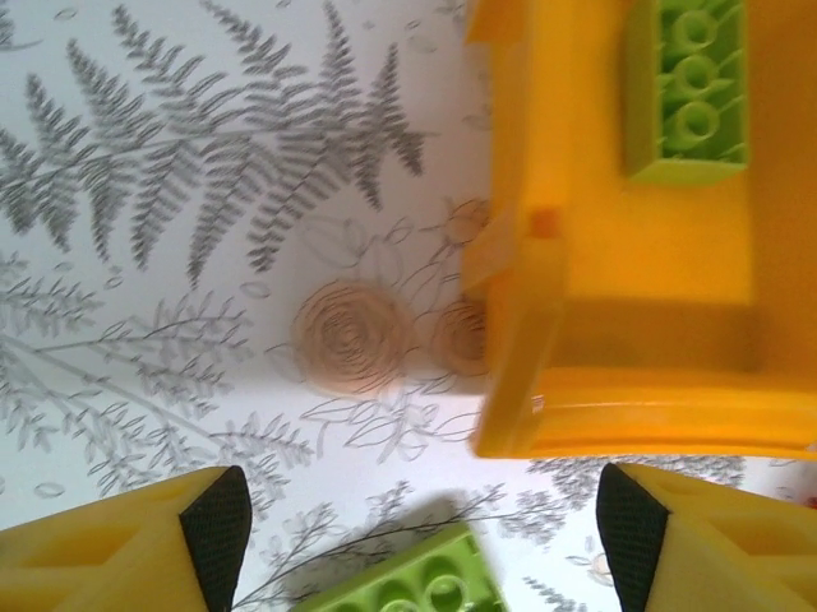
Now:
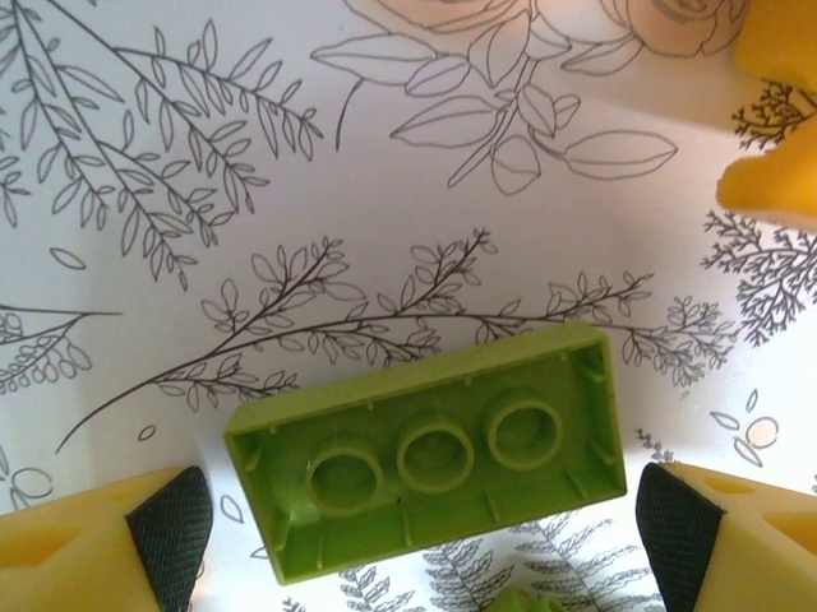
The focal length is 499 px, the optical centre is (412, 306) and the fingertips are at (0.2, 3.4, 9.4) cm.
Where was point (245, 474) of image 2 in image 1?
out of view
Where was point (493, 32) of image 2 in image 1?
[385, 386]
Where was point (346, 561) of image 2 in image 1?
out of view
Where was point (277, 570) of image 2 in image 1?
out of view
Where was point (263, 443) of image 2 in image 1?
out of view
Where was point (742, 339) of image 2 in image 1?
[570, 508]
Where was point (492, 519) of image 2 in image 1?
out of view
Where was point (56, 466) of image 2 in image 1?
out of view
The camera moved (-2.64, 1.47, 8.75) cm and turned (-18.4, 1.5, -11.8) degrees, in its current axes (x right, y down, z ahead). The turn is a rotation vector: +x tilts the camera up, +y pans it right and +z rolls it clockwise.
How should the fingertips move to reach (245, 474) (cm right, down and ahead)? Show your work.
Same point in image 1: out of view, so can't triangulate
Estimated depth ≈ 8.4 cm
Right of the camera = (x − centre x) × depth ÷ focal length = (245 − 412) × 8.4 ÷ 499 = -2.8 cm
Down from the camera = (y − centre y) × depth ÷ focal length = (474 − 306) × 8.4 ÷ 499 = 2.8 cm
Offset = (right, down, depth) − fingertips = (-2.8, 2.8, 8.4) − (0.2, 3.4, 9.4) = (-3.0, -0.6, -1.0) cm
Is that point where the fingertips would close? maybe
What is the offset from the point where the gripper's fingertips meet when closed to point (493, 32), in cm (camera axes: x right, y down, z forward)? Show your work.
Same point in image 1: (385, 386)
Lens distortion: small
With the camera's turn undone = (385, 386) rotated by (18.4, -1.5, 11.8) degrees = (373, 217)
Disparity in y = 217 − 32 = 185 px
Pixels from centre = 217 − 306 = -89 px
Depth = (focal length × move down − pixels from centre × move ahead) ÷ disparity = (499 × 1.47 − (-89) × 8.75) ÷ 185 = (733.53 − (-778.75)) ÷ 185 = 1512.28 ÷ 185 = 8.2 cm
Right of the camera = (x − centre x) × depth ÷ focal length = (493 − 412) × 8.2 ÷ 499 = 1.3 cm
Down from the camera = (y − centre y) × depth ÷ focal length = (32 − 306) × 8.2 ÷ 499 = -4.5 cm
Offset = (right, down, depth) − fingertips = (1.3, -4.5, 8.2) − (0.2, 3.4, 9.4) = (1.1, -7.9, -1.2) cm
Is that point where the fingertips would close? no
